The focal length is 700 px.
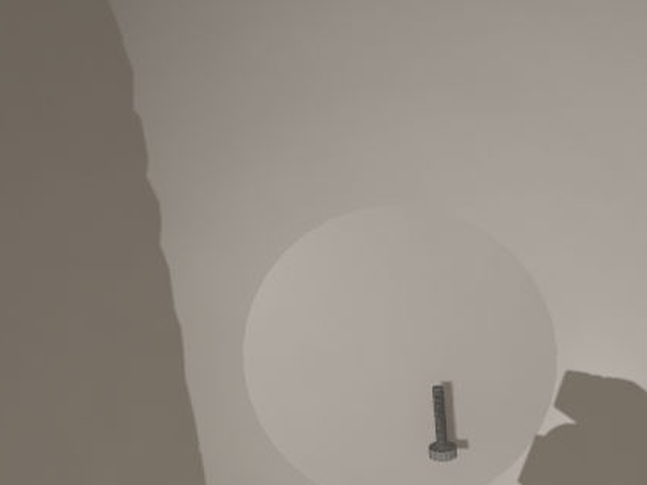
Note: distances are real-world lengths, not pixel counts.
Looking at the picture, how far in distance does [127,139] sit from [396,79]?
0.06 m

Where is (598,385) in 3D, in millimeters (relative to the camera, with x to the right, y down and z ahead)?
(67, 35, 167)

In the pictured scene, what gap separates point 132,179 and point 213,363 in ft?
0.18

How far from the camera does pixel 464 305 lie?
6.79 inches

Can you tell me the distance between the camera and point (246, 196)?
171 millimetres

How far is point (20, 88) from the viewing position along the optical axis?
0.12 meters

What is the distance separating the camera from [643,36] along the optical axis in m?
0.12

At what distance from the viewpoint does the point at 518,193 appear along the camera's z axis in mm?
163

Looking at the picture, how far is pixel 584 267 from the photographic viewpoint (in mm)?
163

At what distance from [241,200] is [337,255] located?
2.7 cm

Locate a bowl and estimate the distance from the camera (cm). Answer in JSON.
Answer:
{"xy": [365, 249], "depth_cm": 17.4}

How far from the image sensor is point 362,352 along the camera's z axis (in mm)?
178

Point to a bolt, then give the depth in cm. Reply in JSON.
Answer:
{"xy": [442, 444], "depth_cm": 17.3}

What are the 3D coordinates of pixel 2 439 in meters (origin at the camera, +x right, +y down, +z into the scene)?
(-0.069, 0.042, 0.153)

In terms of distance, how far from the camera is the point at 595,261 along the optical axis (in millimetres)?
162
